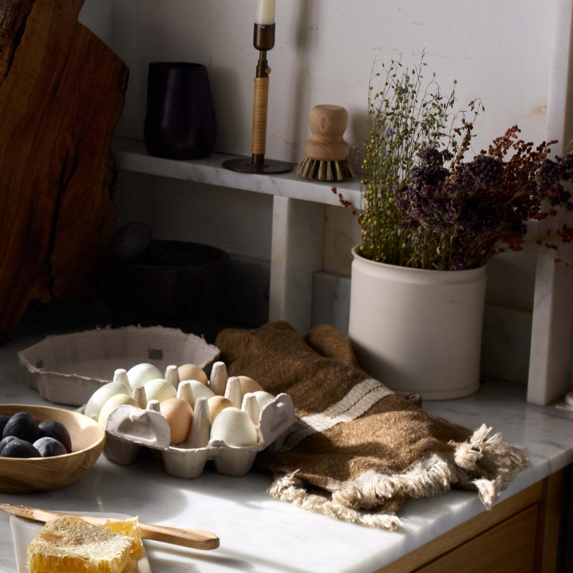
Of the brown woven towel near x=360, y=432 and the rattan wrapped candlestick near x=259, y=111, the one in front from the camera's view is the brown woven towel.
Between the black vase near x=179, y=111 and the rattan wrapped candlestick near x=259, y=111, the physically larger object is the rattan wrapped candlestick.
